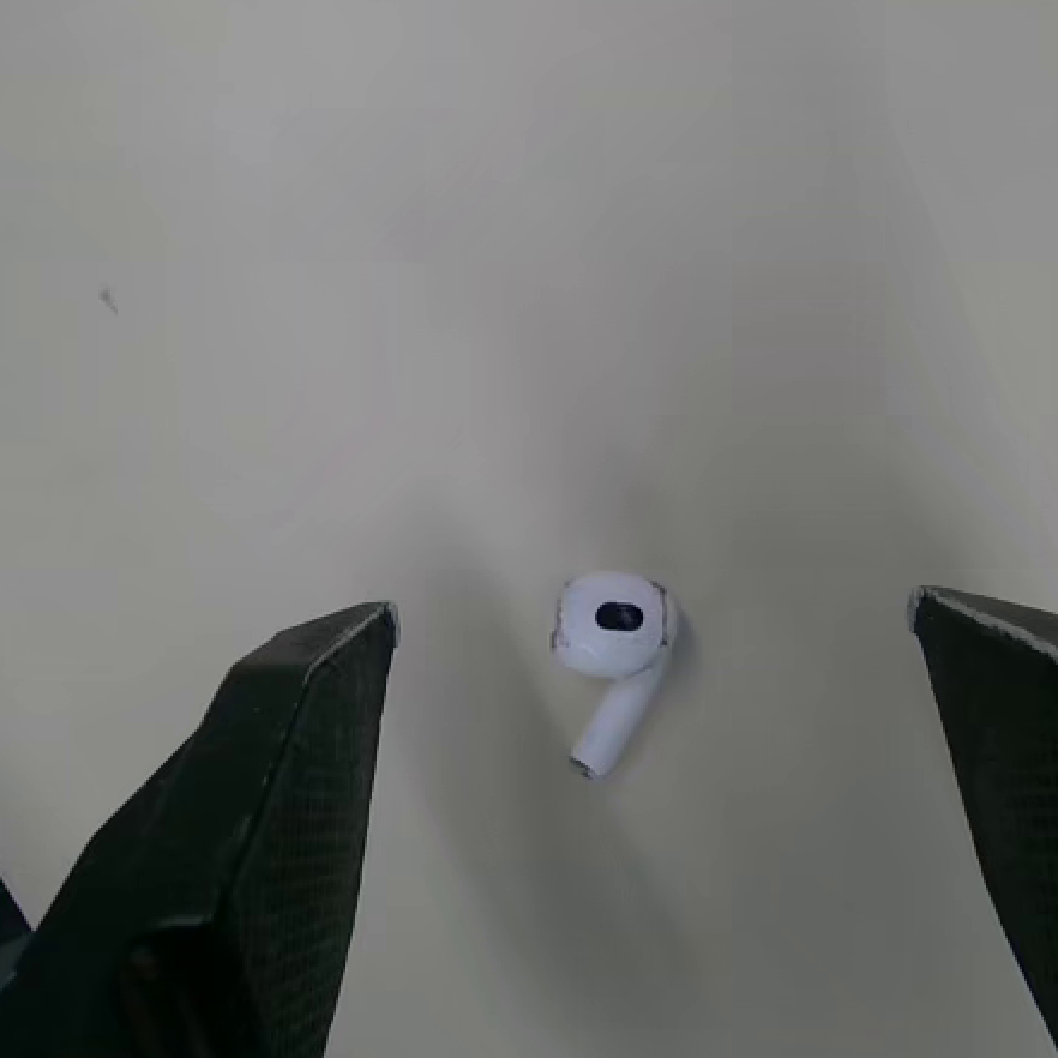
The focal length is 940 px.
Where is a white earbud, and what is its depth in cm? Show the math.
Location: (617, 620)
Edges: (580, 769), (628, 574)
Apparent span = √((628 − 580)² + (769 − 574)²) = 201 px
Real span ≈ 2.8 cm
Distance from the camera = focal length × real span / apparent span = 940 × 2.8 / 201 = 13.1 cm
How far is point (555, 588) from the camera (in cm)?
13.0
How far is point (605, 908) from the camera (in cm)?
13.4
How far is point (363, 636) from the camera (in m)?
0.09
